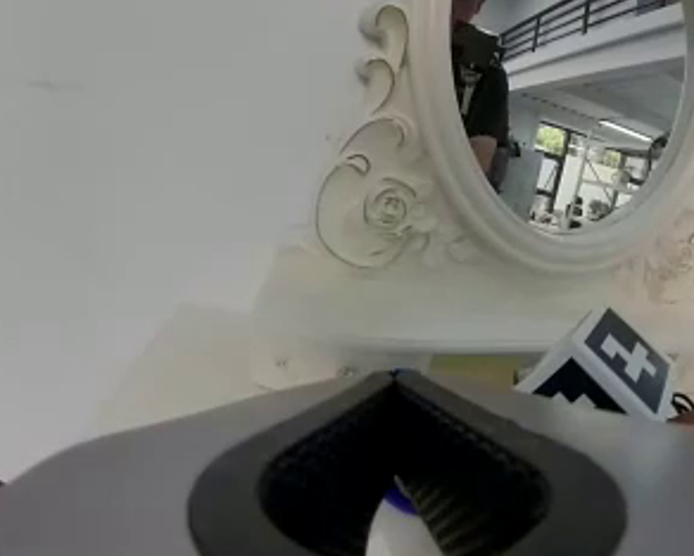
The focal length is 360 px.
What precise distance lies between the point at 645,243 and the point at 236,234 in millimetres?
588

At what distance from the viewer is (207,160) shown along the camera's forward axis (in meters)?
0.420

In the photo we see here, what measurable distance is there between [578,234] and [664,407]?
380 mm

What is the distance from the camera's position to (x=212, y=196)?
43.8 centimetres

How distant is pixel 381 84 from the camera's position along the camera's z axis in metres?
0.357

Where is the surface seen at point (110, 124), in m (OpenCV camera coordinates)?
(-0.310, -0.181, 0.397)

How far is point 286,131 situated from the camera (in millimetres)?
410

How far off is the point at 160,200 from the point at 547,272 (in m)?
0.521

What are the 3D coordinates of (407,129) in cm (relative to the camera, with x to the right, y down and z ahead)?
(6.6, -16.5, 37.2)

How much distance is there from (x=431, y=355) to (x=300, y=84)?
1.119 ft

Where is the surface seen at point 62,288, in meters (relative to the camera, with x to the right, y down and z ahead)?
(-0.422, 0.034, 0.481)

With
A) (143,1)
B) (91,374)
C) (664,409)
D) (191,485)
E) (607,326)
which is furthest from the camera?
(91,374)

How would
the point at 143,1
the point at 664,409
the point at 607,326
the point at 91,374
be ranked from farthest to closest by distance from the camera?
the point at 91,374
the point at 143,1
the point at 607,326
the point at 664,409

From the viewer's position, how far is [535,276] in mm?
460

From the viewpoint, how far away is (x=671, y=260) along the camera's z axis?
0.452m

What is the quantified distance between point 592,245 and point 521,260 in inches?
4.55

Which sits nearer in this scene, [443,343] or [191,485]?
[191,485]

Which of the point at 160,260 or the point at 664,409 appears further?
the point at 160,260

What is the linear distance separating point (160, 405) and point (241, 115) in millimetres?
326

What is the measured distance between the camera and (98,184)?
0.425 meters

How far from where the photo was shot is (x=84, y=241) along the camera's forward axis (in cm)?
45.4

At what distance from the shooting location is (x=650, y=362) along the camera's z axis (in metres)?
0.158

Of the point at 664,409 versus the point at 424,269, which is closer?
the point at 664,409
